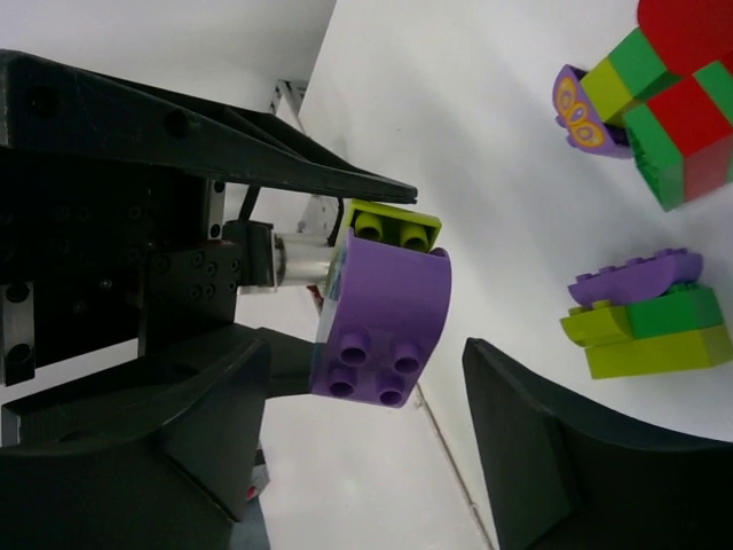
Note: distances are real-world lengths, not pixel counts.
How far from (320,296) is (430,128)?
29.0 cm

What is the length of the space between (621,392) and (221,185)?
26.2cm

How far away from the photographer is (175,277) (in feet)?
0.584

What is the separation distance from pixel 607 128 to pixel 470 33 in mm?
180

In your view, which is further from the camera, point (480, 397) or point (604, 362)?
point (604, 362)

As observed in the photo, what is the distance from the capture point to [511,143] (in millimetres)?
344

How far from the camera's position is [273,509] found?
82.3 cm

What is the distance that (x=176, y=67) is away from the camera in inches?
26.02

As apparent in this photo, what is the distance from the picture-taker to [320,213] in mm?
589

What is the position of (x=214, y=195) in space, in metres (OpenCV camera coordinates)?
(-0.069, -0.037, 0.193)

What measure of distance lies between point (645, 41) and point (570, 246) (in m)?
0.126

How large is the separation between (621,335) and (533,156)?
150 mm

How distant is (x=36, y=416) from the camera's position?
0.128 metres

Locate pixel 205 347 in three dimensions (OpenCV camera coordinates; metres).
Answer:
(-0.069, 0.027, 0.183)

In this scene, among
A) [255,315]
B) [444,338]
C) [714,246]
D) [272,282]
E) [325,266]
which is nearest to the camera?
[714,246]

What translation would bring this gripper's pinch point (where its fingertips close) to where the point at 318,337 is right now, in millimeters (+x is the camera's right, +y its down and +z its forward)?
(-16, -2, 2)

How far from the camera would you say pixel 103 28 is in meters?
0.585

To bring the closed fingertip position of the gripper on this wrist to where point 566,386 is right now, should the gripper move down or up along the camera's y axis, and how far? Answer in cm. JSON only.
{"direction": "down", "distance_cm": 5.2}

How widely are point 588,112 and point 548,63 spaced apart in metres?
0.078

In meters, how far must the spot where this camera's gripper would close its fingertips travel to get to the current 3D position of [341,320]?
0.026

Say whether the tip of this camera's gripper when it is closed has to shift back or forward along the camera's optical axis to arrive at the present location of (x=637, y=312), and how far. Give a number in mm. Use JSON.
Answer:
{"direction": "forward", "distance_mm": 91}

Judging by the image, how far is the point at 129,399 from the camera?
14.5 centimetres

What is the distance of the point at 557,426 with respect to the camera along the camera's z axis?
7.6cm

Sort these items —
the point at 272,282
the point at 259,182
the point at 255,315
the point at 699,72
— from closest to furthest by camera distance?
the point at 259,182 < the point at 699,72 < the point at 272,282 < the point at 255,315

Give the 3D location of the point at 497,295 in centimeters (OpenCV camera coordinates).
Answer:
(9.9, 1.2, 36.2)

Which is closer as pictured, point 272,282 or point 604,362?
point 604,362

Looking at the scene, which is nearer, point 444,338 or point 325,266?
point 444,338
